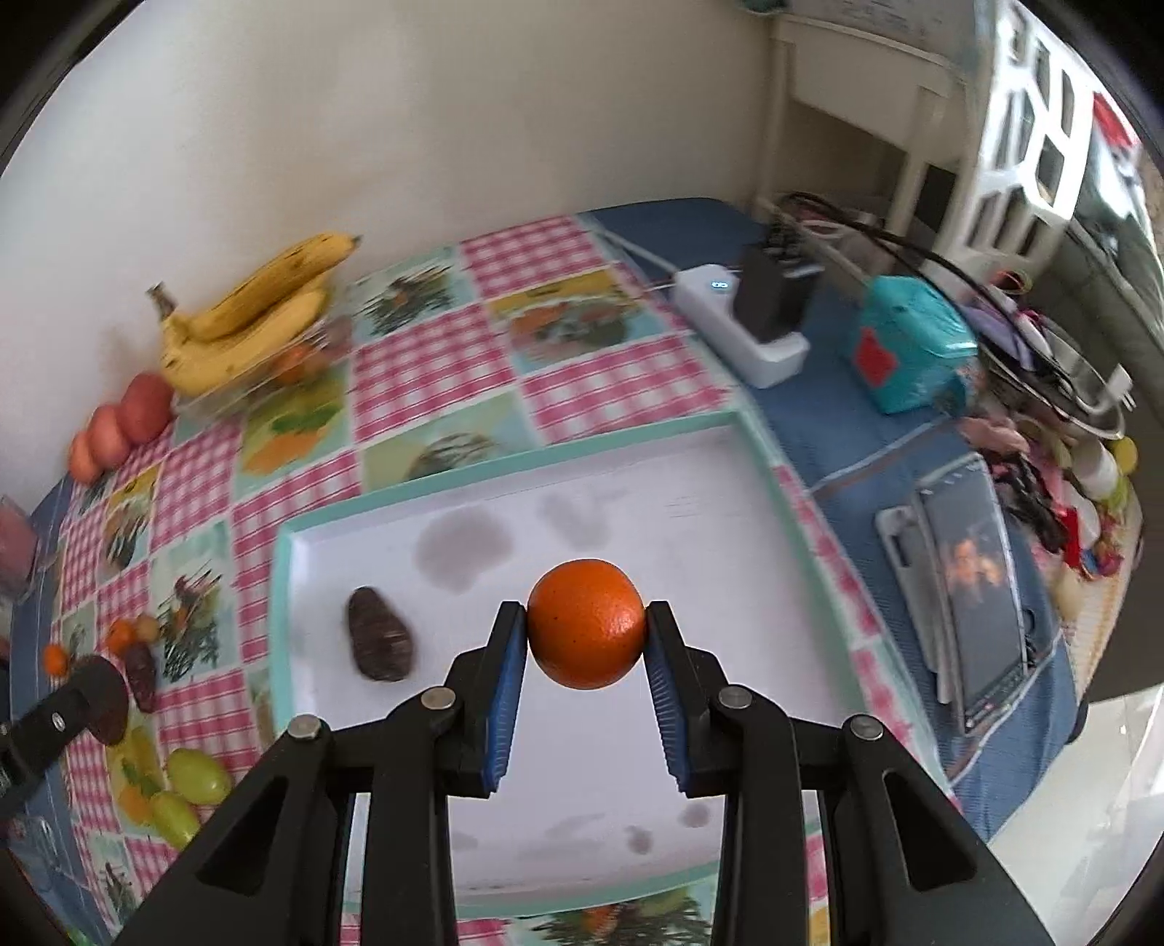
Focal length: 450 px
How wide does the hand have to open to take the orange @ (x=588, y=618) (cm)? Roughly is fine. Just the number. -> 3
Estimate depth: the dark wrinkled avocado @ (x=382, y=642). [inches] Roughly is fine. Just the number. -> 8
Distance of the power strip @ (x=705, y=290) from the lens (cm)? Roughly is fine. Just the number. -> 31
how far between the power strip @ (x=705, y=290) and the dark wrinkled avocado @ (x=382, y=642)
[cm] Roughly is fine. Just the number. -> 33
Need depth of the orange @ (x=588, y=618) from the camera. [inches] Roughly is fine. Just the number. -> 4
